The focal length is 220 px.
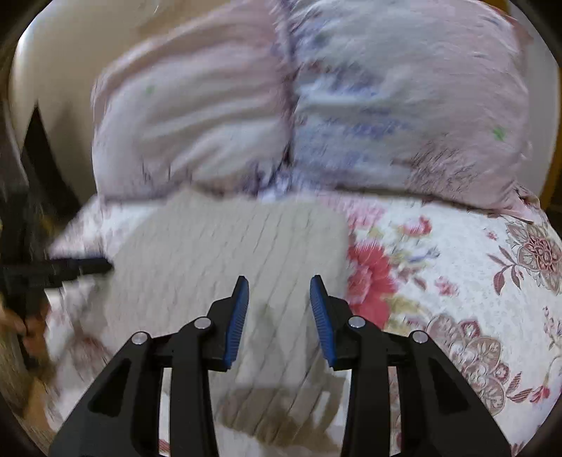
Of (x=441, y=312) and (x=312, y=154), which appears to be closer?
(x=441, y=312)

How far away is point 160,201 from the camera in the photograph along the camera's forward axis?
1.262 feet

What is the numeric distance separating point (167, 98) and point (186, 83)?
0.124ft

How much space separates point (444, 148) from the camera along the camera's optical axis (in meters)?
0.202

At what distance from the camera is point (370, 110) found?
0.719 feet

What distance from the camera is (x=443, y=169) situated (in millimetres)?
219

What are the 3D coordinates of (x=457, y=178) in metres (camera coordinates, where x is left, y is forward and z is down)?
(-0.239, 0.213, -0.070)

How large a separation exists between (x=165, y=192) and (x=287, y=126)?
0.815ft

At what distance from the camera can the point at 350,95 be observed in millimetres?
221

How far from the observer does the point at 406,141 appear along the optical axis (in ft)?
0.728

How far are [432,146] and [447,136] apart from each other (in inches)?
1.06

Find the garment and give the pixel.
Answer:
(228, 246)

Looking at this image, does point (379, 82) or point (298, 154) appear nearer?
point (379, 82)

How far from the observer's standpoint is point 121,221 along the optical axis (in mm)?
361

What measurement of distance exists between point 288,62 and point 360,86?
0.113 m

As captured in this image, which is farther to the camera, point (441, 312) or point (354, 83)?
point (354, 83)

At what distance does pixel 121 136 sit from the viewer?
28.4 cm

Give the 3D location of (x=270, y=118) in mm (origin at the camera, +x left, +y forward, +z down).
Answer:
(15, 291, -165)
